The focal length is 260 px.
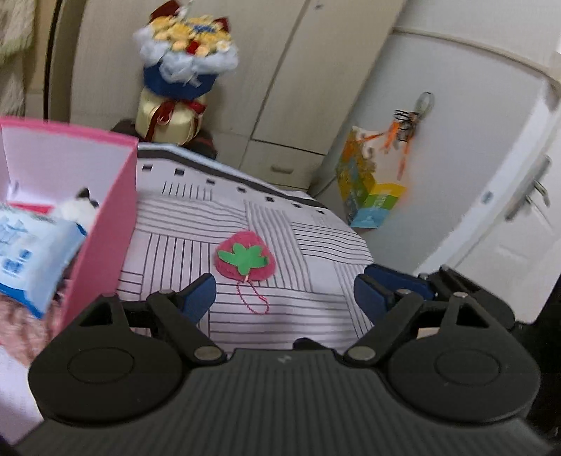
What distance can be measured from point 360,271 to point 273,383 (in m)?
0.376

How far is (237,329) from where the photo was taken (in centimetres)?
24.5

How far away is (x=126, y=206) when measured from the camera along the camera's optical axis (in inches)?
8.55

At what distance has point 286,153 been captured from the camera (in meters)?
1.065

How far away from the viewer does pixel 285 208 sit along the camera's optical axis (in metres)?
0.459

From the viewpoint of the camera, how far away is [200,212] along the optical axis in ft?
1.134

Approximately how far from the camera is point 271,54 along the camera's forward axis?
75.9 cm

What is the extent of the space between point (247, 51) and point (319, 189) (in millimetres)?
681

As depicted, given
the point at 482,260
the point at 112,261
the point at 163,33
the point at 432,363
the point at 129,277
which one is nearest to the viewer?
the point at 432,363

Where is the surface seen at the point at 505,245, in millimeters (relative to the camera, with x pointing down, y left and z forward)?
(94, -730, 622)

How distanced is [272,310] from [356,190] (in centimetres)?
55.3

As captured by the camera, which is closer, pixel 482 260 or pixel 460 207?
pixel 460 207

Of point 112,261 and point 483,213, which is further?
point 483,213

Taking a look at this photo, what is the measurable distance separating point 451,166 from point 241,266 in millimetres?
588

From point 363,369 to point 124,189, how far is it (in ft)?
0.723

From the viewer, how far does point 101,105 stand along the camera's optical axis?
68.3 centimetres

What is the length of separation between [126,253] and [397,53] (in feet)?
3.450

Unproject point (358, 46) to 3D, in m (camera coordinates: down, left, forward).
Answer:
(-0.633, -0.280, 0.798)

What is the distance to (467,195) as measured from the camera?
1.678ft

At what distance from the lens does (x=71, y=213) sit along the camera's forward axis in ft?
0.541

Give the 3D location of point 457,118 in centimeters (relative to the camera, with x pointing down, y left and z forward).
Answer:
(-26.2, -46.5, 55.1)

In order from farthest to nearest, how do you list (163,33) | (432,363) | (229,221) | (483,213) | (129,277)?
(483,213) > (163,33) > (229,221) > (129,277) > (432,363)

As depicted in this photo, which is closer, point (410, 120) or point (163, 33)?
point (163, 33)
